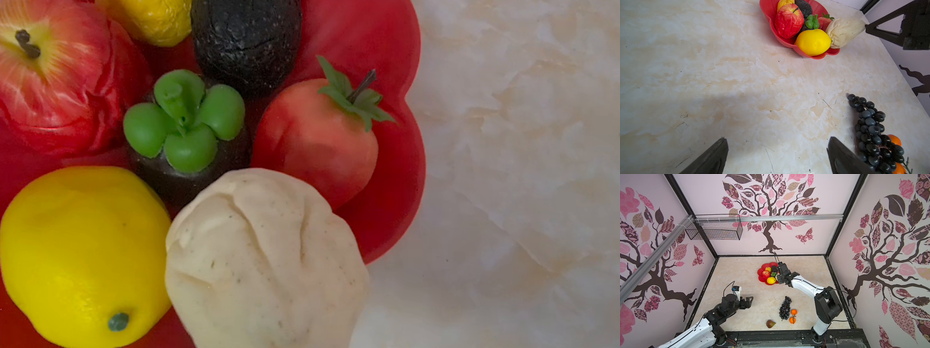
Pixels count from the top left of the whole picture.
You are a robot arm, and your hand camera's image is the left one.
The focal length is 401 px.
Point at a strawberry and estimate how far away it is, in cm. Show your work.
Location: (318, 139)
Endpoints: (274, 98), (377, 152)
Size in pixels = sqrt((377 - 274)**2 + (152 - 98)**2) = 116 px
Real size ~ 5.3 cm
Distance = focal length * real size / size in pixels = 401 * 5.3 / 116 = 18.3 cm
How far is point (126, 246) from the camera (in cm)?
14.8
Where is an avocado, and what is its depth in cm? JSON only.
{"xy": [248, 14], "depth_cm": 18.9}
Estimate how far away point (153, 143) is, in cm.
17.2
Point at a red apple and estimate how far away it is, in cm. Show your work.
Location: (41, 65)
Endpoints: (4, 119), (103, 13)
Size in pixels = sqrt((103 - 4)**2 + (119 - 13)**2) = 145 px
Real size ~ 6.0 cm
Distance = focal length * real size / size in pixels = 401 * 6.0 / 145 = 16.6 cm
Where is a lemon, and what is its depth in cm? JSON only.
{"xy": [84, 257], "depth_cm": 14.3}
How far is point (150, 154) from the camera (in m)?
0.17
